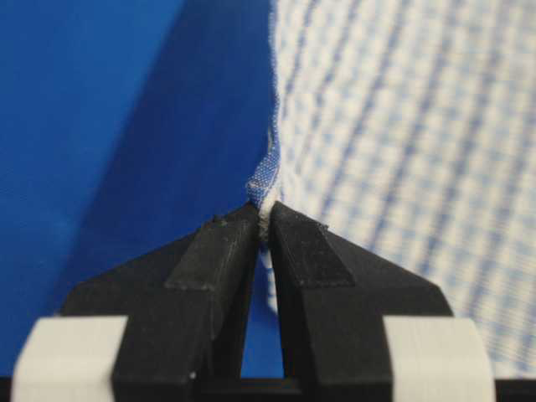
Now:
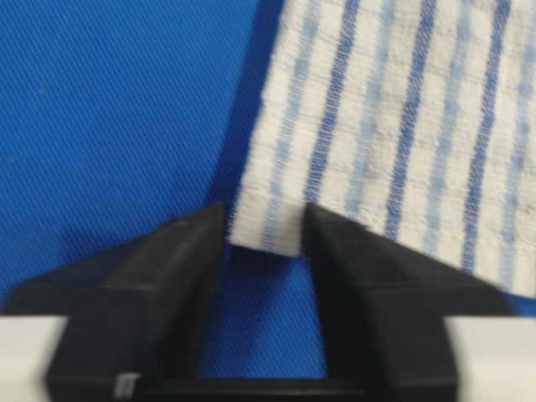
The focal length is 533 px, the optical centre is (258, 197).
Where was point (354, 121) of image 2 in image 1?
[500, 288]
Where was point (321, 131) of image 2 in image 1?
[475, 293]
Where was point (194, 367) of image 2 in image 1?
on the gripper
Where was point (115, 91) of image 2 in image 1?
hidden
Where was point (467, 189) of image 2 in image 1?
out of view
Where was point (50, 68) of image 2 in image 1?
hidden
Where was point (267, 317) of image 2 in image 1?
out of view
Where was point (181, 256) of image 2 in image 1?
on the gripper
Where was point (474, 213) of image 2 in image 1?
out of view
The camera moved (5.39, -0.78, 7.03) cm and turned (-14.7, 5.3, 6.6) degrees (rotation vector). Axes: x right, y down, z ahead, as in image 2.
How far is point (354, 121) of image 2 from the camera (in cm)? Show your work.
In image 1: (500, 288)
Lens distortion: small
Without the rotation = (500, 288) rotated by (14.7, -5.3, -6.6) degrees = (443, 125)
Parallax in x = 443 - 354 = 89 px
Pixels from centre = 443 - 258 = 185 px
Depth = (focal length * move right - pixels from centre * move ahead) / parallax = (533 * 5.39 - 185 * 7.03) / 89 = (2872.87 - 1300.55) / 89 = 1572.32 / 89 = 17.7 cm
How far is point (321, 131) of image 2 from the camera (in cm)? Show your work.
In image 1: (475, 293)
Lens distortion: small
Without the rotation = (475, 293) rotated by (14.7, -5.3, -6.6) degrees = (419, 133)
Parallax in x = 419 - 321 = 98 px
Pixels from centre = 419 - 258 = 161 px
Depth = (focal length * move right - pixels from centre * move ahead) / parallax = (533 * 5.39 - 161 * 7.03) / 98 = (2872.87 - 1131.83) / 98 = 1741.04 / 98 = 17.8 cm
